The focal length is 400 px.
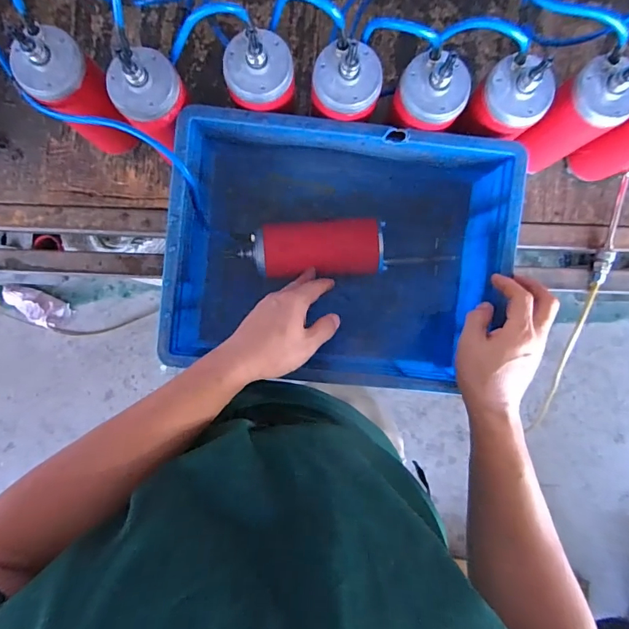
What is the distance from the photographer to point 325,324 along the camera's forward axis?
443 millimetres

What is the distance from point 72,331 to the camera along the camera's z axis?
1367 mm

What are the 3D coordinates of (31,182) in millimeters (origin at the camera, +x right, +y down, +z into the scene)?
(-413, -192, 588)

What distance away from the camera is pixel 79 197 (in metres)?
0.589

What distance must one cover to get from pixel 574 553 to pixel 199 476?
1.618 m

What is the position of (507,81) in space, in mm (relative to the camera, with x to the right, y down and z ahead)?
(206, -249, 430)

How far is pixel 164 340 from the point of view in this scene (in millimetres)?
464

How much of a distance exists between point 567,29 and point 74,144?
0.755 metres

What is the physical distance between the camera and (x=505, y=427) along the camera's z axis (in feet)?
1.326

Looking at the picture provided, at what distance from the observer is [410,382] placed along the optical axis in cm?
47.3

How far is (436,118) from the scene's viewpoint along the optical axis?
441 mm

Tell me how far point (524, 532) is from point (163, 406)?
0.353 meters

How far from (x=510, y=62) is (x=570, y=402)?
1.310 metres

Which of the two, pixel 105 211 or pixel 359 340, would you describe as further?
pixel 105 211

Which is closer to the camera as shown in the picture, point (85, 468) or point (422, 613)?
point (422, 613)

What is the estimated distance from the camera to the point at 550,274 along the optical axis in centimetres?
60.3

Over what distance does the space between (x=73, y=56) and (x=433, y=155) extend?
1.341 feet

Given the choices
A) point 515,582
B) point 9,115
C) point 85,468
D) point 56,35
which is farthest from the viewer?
point 9,115

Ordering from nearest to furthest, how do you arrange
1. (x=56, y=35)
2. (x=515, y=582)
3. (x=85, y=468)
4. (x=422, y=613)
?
(x=422, y=613) < (x=85, y=468) < (x=515, y=582) < (x=56, y=35)

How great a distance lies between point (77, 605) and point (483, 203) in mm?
558

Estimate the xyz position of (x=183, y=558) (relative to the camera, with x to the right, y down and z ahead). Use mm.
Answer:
(-72, 134, 221)

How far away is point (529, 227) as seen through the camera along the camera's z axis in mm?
614

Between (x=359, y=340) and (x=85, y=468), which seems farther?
(x=359, y=340)
